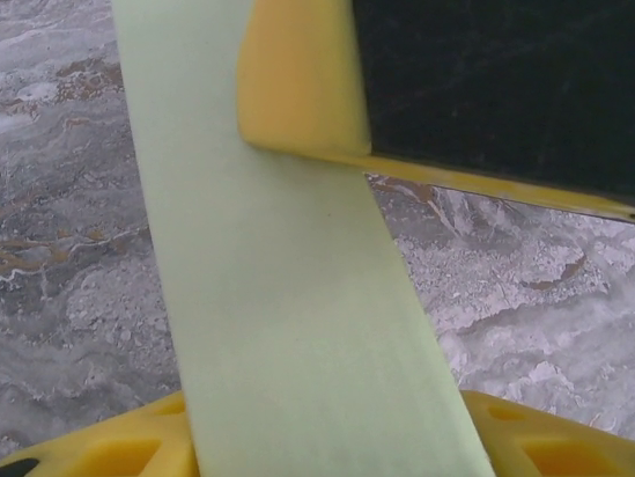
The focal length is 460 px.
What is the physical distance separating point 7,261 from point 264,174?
0.157 meters

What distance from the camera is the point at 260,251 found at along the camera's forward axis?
0.072 metres

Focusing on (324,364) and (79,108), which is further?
(79,108)

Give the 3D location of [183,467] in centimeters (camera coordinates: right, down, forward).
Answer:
(-1.9, 3.2, 6.4)

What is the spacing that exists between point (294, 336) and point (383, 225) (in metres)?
0.022

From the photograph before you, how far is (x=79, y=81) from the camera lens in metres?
0.230

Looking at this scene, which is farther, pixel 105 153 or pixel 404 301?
pixel 105 153

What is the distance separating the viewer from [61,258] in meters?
0.186

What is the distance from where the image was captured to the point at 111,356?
17.0 cm

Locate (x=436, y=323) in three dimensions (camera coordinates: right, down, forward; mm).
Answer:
(50, 36, 189)

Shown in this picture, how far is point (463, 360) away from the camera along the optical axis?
182 mm

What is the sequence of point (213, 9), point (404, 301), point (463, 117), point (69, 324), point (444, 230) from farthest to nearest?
point (444, 230) > point (69, 324) > point (213, 9) > point (404, 301) > point (463, 117)

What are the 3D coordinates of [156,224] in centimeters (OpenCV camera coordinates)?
(-2.7, -0.2, 7.6)

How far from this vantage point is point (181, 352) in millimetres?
68

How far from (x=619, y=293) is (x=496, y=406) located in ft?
0.545

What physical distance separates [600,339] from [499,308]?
47mm

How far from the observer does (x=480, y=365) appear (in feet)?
0.598

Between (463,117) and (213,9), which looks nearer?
(463,117)

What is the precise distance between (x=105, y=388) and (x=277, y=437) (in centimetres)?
12.8

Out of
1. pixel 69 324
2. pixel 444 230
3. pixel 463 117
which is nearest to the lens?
pixel 463 117

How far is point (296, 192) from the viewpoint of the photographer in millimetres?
75

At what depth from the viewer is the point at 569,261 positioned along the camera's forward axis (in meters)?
0.210

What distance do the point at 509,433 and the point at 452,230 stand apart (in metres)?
0.151
